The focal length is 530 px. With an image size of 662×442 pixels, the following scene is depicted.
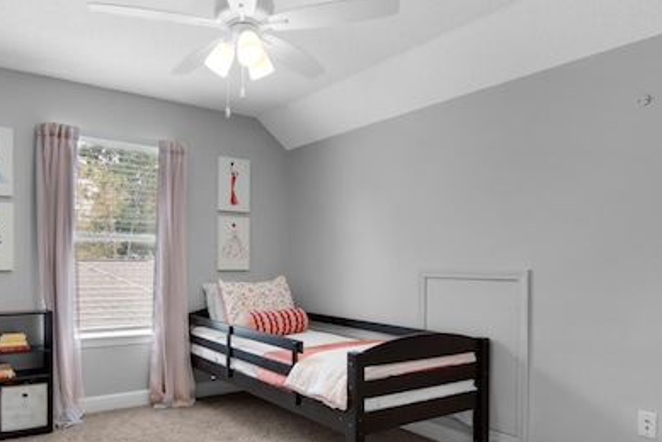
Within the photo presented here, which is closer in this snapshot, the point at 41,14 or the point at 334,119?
the point at 41,14

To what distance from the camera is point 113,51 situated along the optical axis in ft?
9.89

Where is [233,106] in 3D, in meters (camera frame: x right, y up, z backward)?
(-0.79, 0.92, -4.16)

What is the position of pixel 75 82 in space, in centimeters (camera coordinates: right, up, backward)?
(-181, 99, -354)

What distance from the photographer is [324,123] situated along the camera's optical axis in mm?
4177

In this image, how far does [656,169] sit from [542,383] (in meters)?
1.17

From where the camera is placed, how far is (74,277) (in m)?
3.36

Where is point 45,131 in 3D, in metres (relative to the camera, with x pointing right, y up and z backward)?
(-1.92, 0.60, -3.30)

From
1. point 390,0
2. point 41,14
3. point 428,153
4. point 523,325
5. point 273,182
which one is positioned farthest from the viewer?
point 273,182

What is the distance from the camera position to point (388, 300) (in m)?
3.73

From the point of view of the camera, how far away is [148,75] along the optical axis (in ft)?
11.3

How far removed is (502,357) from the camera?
3.08 meters

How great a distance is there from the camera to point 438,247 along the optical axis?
344 centimetres

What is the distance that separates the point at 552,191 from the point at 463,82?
32.6 inches

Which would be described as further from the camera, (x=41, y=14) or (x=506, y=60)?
(x=506, y=60)

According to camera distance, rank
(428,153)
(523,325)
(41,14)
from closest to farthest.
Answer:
(41,14)
(523,325)
(428,153)

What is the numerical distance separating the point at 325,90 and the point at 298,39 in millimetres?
900

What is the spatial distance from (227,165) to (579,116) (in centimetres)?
251

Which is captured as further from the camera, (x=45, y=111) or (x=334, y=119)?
(x=334, y=119)

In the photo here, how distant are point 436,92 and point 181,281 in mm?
2214

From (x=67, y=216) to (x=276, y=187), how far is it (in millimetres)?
1845

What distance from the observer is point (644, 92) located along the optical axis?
2.63 metres

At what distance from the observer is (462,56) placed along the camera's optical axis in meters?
3.12
